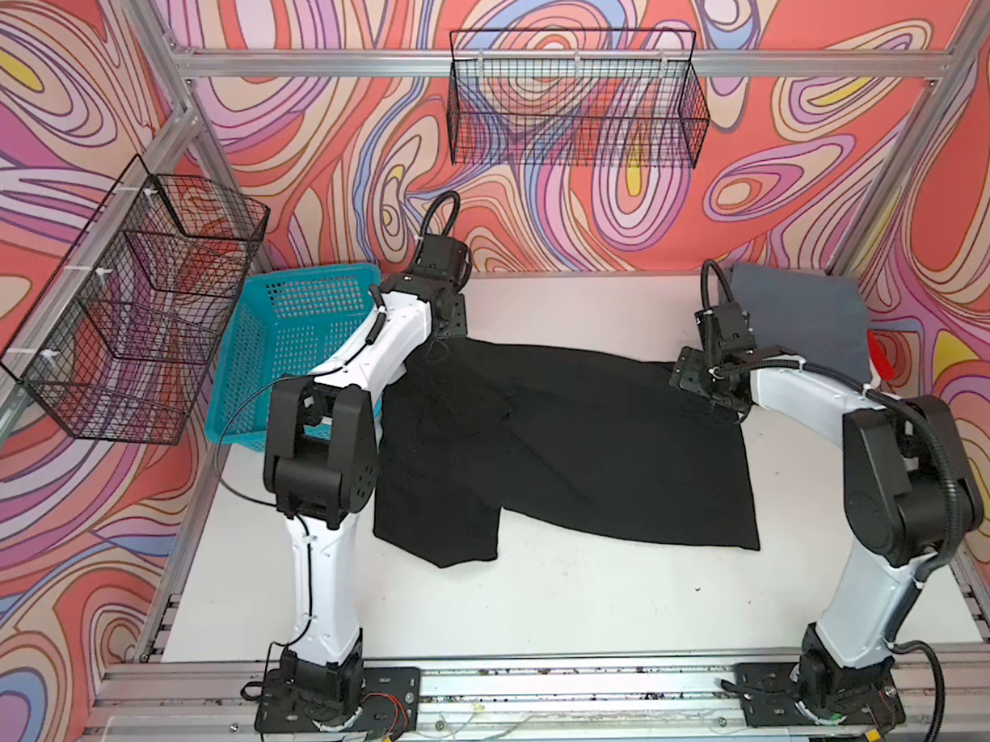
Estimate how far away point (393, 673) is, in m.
0.76
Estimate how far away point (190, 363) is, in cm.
77.9
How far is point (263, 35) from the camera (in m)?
0.91
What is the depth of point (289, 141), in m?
1.05
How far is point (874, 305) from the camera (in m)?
1.17
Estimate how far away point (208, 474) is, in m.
1.00
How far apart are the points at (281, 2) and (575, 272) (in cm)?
72.1
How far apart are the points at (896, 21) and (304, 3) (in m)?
0.90
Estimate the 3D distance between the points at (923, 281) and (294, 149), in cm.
112.5
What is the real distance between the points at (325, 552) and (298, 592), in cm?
6.7
